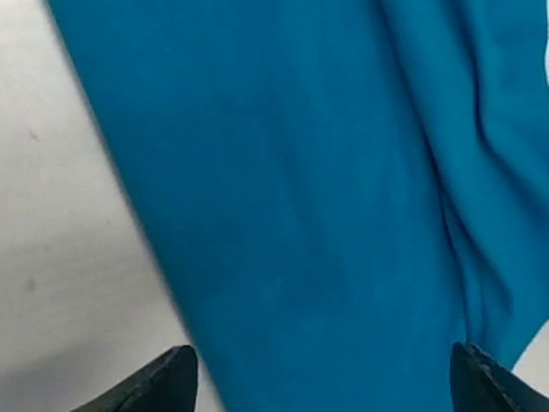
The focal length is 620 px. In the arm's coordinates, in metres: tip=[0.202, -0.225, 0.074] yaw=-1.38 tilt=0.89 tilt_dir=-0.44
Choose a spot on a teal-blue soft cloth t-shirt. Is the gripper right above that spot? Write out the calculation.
Teal-blue soft cloth t-shirt: pixel (307, 40)
Where the gripper would land: (212, 296)
Offset right in the picture ≈ 0.036 m
Offset up in the picture ≈ 0.083 m
Picture right, in the arm's axes = (cos(yaw), sin(yaw)) = (cos(-1.38), sin(-1.38)) = (0.190, -0.982)
Picture up, in the arm's axes = (-sin(yaw), cos(yaw)) = (0.982, 0.190)
Move = offset right · picture right + offset up · picture up = 0.036 · (0.190, -0.982) + 0.083 · (0.982, 0.190) = (0.088, -0.020) m
New position = tip + move = (0.202, -0.225) + (0.088, -0.020) = (0.290, -0.245) m
Distance to move = √(0.088² + (-0.020)²) = 0.090 m
Lined up (within 0.02 m)? 0.090 ≥ 0.02, so no
